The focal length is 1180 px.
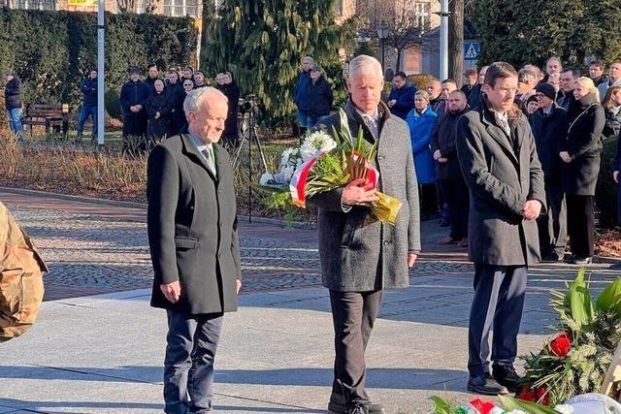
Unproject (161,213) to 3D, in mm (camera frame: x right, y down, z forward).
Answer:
(-794, 36, 6301)

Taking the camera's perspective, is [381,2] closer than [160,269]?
No

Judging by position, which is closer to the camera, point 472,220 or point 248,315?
point 472,220

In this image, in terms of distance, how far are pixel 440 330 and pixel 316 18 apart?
2087cm

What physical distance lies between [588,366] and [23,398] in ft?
11.0

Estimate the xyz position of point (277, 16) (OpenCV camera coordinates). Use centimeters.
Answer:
(-82, -465, 2892)

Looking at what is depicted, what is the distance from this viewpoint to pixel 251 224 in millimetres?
16500

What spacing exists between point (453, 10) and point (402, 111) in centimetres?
1339

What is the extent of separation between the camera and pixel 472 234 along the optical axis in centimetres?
732

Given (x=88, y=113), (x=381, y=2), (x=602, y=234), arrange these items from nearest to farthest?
(x=602, y=234) → (x=88, y=113) → (x=381, y=2)

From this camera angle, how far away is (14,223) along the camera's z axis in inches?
166

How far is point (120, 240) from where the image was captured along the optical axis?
14750mm

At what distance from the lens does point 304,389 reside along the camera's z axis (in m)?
7.30

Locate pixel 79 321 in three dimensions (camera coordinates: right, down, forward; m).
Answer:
(-1.86, 0.92, 9.48)

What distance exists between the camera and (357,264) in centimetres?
659

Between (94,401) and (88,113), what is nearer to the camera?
(94,401)

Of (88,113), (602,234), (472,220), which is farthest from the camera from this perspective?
(88,113)

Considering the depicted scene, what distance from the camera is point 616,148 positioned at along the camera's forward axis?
13047 millimetres

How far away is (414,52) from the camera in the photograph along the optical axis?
6550 centimetres

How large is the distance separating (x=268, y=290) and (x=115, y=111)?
2726cm

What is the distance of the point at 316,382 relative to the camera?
24.5 feet

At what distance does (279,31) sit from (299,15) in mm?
695

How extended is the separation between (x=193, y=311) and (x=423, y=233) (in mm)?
9305
